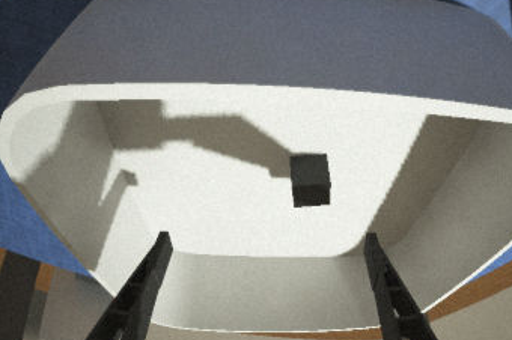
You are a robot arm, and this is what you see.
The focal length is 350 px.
In the gripper's own coordinates, how far up or down is the bin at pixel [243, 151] from its approach axis? Roughly is fine. Say it as you would aloud.
Four centimetres up
Left of the end effector or right of it, where's the bin?
Left
Which is nearer to the fingers' tips: the spot at pixel [249, 297] or the block?
The block
